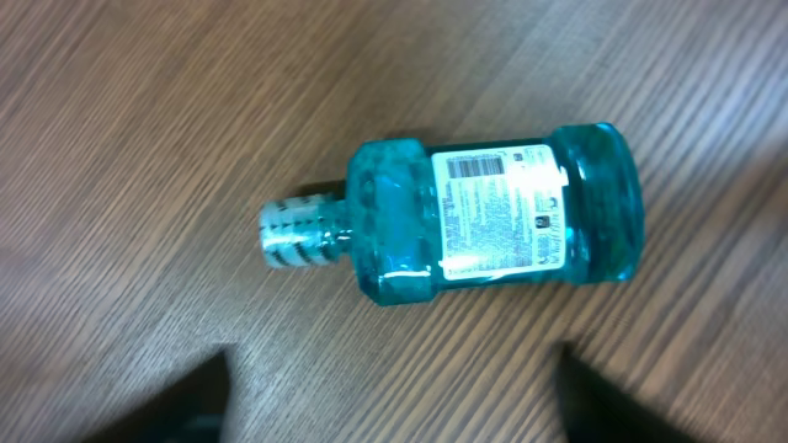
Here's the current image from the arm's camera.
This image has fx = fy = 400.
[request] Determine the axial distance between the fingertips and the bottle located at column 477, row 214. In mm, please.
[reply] Ignoring sideways offset, the bottle located at column 477, row 214 is ahead of the fingertips along the gripper's pointing direction by 84 millimeters.
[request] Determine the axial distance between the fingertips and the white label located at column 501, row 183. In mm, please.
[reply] Ignoring sideways offset, the white label located at column 501, row 183 is ahead of the fingertips along the gripper's pointing direction by 91 millimeters.
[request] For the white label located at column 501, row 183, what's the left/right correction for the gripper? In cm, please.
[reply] Measured left/right from the fingertips, the white label located at column 501, row 183 sits 4.7 centimeters to the right.
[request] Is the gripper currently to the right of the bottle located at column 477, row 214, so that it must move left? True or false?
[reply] false
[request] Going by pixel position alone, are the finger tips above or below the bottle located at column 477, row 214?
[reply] In the frame, the finger tips are below the bottle located at column 477, row 214.
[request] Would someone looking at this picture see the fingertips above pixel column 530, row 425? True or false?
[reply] True.
